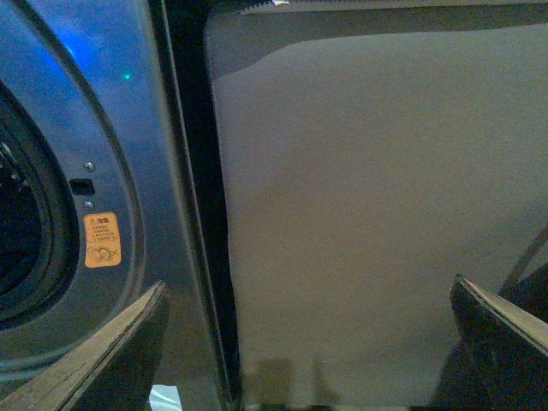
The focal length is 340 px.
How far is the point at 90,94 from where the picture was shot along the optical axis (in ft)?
0.817

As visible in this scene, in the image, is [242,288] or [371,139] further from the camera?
[242,288]

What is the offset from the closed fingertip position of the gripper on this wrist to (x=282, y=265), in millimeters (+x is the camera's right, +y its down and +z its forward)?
(1, 36, 260)

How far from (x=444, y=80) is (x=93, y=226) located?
0.326 meters

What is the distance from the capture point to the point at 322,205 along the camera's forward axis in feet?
1.047

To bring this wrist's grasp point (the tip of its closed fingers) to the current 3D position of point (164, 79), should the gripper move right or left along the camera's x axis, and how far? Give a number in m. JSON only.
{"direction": "left", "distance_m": 0.087}

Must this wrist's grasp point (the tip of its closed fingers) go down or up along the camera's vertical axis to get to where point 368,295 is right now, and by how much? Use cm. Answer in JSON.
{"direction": "down", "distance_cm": 7.4}

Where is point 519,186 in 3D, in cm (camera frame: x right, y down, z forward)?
(22.3, -2.1, 30.8)

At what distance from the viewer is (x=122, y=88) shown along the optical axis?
9.67 inches

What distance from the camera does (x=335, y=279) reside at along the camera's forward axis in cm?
36.9

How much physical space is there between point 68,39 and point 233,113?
12.2cm

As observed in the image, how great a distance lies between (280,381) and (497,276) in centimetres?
30.7

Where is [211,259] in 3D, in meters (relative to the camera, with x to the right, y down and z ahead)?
(-0.065, 0.052, 0.352)

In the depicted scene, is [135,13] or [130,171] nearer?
[135,13]

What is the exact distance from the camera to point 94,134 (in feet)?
0.875

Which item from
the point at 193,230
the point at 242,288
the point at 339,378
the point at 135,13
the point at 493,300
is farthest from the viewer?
the point at 339,378

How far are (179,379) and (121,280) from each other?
167 millimetres

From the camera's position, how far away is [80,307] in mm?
370

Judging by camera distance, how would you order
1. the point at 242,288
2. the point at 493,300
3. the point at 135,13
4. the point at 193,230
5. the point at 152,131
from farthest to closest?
1. the point at 242,288
2. the point at 193,230
3. the point at 152,131
4. the point at 135,13
5. the point at 493,300

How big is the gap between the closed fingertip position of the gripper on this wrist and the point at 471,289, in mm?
46

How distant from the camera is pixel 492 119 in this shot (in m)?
0.276

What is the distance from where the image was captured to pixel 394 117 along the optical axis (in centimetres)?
27.6

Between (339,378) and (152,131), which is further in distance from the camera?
(339,378)

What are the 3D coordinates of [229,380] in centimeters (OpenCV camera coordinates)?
(-6.1, 23.0, 45.5)

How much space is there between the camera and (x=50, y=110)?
25.8 centimetres

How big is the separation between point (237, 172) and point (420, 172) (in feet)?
0.533

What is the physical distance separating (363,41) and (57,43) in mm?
214
